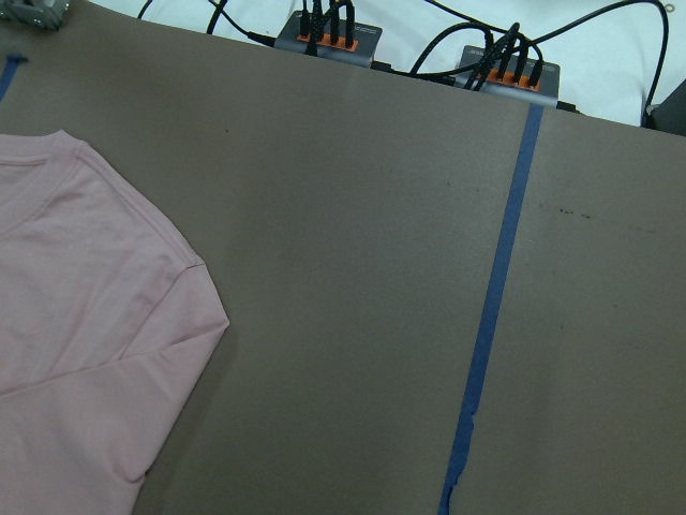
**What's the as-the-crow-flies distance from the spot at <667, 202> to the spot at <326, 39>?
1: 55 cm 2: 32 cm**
2

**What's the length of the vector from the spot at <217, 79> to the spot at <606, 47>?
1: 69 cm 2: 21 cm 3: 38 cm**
3

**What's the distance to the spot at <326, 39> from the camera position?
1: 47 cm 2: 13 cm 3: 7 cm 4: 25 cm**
1

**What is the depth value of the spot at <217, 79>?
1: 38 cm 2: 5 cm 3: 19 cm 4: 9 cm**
1

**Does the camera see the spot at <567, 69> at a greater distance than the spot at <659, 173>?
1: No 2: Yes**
2

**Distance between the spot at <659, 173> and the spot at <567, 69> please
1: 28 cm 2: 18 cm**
2

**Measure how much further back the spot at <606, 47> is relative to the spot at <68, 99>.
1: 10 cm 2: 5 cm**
1

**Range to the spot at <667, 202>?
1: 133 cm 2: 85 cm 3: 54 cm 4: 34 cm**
4

